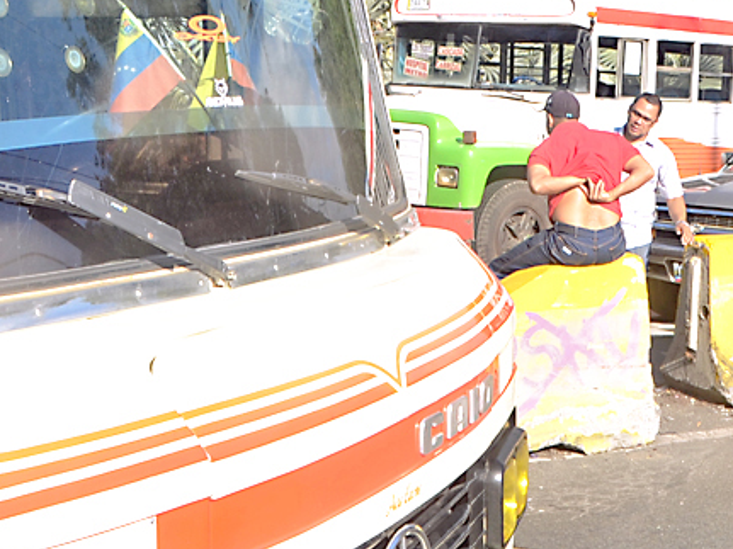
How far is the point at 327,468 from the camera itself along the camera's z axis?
219 centimetres

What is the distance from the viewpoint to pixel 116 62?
2.41 metres

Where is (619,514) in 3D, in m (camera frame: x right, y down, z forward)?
(1.12, 1.05, 5.93)

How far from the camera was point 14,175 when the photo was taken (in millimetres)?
2168

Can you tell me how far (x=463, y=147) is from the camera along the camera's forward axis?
39.1 feet

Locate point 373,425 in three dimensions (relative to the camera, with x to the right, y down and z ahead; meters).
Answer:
(0.01, 0.26, 2.31)

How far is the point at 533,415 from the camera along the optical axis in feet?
21.9

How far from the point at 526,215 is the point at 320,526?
10113mm

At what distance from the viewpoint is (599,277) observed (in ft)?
22.4

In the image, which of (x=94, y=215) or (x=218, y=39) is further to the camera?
(x=218, y=39)

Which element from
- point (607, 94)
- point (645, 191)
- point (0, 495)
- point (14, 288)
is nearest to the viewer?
point (0, 495)

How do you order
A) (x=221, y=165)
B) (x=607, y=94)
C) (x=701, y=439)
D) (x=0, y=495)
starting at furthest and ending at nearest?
(x=607, y=94) > (x=701, y=439) > (x=221, y=165) > (x=0, y=495)

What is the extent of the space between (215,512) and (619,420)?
17.0 feet

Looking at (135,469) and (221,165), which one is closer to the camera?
(135,469)

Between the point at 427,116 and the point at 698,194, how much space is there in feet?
9.12

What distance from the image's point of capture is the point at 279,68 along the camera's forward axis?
9.41 feet

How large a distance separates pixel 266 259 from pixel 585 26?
1142 cm

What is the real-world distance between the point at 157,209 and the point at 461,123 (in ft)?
32.2

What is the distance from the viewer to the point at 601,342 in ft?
22.2

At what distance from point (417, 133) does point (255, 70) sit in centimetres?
940

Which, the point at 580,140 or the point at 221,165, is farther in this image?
the point at 580,140

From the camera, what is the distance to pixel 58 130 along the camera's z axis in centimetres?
226

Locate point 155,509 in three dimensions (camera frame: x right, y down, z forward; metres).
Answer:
(-0.29, 0.32, 1.90)
